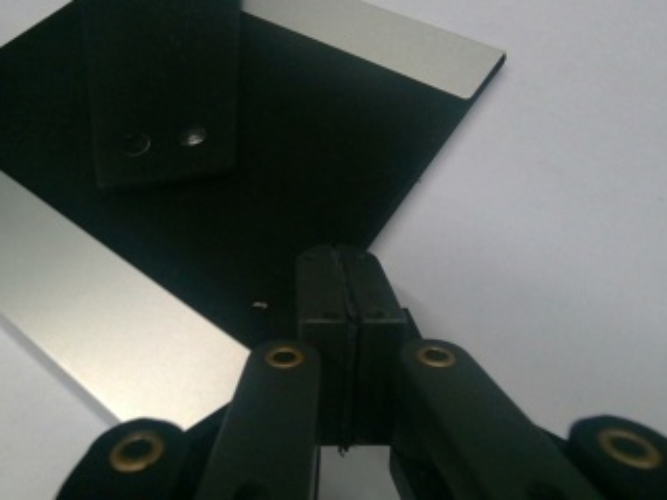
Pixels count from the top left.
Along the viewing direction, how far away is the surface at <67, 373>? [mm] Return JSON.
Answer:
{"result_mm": 105}
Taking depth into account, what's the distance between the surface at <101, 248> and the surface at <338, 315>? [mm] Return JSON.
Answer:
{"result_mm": 80}
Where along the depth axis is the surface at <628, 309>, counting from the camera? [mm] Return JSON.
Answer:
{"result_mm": 117}
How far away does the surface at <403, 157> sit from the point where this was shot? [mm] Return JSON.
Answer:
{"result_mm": 139}
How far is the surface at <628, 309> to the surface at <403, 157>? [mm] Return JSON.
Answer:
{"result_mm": 70}
